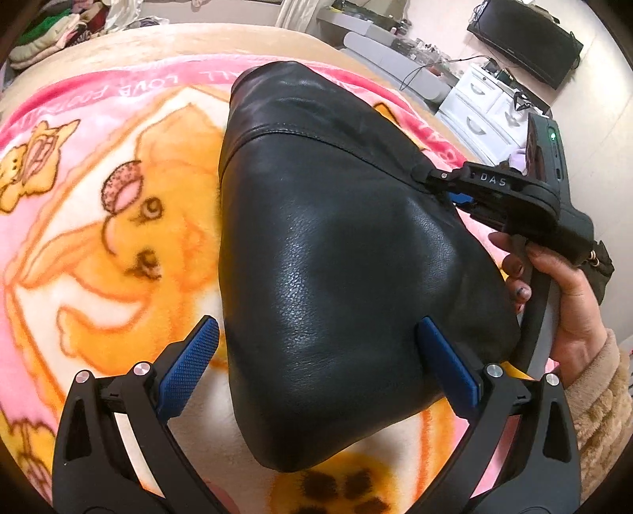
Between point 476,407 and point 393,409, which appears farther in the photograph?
point 393,409

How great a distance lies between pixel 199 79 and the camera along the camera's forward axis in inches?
12.11

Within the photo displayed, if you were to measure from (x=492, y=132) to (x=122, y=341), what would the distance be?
59.95 inches

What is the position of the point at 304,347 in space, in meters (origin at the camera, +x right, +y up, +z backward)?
(-0.005, -0.036, -0.087)

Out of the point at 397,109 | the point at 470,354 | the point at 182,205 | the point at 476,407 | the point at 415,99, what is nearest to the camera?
the point at 476,407

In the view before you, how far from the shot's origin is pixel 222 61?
37.1cm

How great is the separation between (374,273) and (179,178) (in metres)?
0.19

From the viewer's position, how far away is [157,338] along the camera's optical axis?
12.2 cm

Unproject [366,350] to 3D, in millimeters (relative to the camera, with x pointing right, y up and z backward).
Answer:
(21, -41, -93)

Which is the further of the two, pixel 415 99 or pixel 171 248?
pixel 415 99

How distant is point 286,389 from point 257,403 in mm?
17

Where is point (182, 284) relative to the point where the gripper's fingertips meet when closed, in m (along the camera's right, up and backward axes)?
(-0.091, 0.013, -0.016)

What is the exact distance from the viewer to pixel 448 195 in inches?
8.22

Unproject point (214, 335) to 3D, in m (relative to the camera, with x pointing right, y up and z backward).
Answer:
(-0.052, -0.043, -0.111)

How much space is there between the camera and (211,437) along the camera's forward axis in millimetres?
100

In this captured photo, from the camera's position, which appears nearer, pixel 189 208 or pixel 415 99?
pixel 189 208

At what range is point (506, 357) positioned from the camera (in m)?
0.13

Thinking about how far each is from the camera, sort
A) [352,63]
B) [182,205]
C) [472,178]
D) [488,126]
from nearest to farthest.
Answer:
[472,178] < [182,205] < [352,63] < [488,126]

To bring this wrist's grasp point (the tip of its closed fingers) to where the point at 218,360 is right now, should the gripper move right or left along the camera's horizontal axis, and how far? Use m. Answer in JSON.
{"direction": "left", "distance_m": 0.059}

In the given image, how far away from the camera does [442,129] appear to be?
23.01 inches

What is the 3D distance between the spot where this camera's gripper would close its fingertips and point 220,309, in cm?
6.5

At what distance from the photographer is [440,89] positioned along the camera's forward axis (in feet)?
3.57

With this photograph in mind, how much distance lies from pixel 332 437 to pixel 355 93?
57.1cm

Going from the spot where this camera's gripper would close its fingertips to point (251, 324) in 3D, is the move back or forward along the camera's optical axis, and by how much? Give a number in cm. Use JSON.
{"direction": "back", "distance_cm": 3.5}

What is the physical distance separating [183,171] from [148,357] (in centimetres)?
16.7

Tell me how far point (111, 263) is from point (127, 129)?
19.4 centimetres

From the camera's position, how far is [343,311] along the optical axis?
9.9 cm
